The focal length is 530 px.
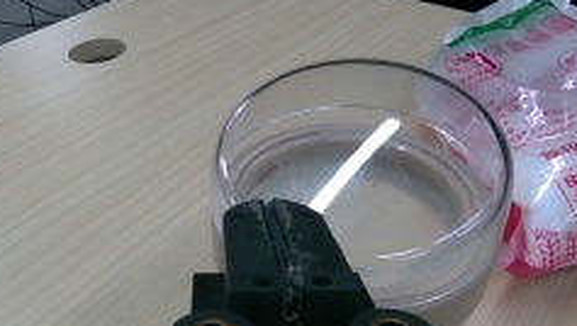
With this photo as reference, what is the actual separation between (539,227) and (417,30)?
0.24 meters

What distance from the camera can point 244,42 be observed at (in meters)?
0.48

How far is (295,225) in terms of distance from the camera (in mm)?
117

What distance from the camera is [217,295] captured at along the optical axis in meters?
0.09

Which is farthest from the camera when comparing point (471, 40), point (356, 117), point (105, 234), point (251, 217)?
point (471, 40)

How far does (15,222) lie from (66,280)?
0.245ft

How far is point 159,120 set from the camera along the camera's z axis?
0.39 meters

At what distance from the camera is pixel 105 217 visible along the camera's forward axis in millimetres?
310

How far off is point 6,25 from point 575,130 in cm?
158.5

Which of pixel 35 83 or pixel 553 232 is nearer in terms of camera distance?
pixel 553 232

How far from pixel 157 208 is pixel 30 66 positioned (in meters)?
0.30

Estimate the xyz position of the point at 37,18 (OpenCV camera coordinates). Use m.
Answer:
(-0.749, -0.434, 1.539)

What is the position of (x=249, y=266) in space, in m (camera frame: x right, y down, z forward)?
(-0.007, 0.018, 0.089)

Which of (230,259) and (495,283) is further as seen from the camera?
(495,283)

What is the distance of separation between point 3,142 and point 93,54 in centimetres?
14.7

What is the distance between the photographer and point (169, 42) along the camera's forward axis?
0.51 m

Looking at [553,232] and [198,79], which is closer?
[553,232]

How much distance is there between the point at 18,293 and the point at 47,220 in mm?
60

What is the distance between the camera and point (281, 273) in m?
0.09

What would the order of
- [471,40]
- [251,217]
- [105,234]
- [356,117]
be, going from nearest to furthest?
[251,217] < [356,117] < [105,234] < [471,40]

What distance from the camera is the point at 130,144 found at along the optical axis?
0.37 meters

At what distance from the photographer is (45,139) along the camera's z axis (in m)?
0.40

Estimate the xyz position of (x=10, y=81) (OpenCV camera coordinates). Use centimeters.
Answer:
(-26.9, -8.0, 49.2)
